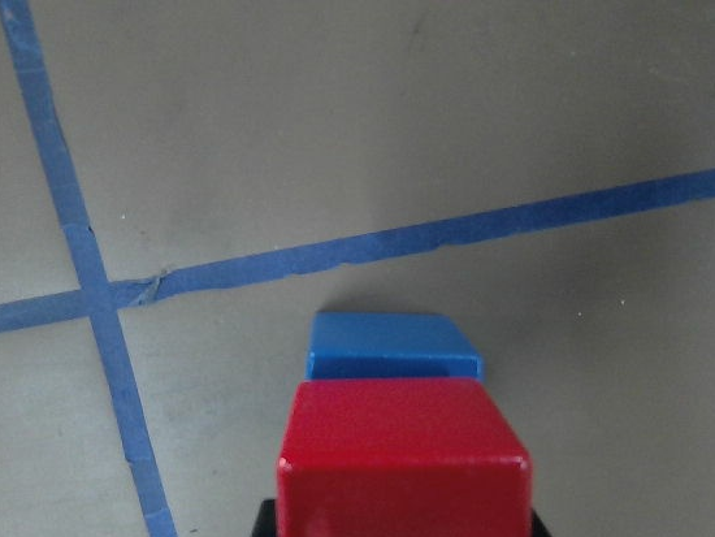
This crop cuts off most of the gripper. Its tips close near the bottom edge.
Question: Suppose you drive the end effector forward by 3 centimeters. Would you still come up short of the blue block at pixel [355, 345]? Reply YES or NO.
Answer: NO

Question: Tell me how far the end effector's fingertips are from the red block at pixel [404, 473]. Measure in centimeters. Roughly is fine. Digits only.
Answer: 5

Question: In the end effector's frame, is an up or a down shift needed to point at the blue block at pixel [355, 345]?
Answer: up

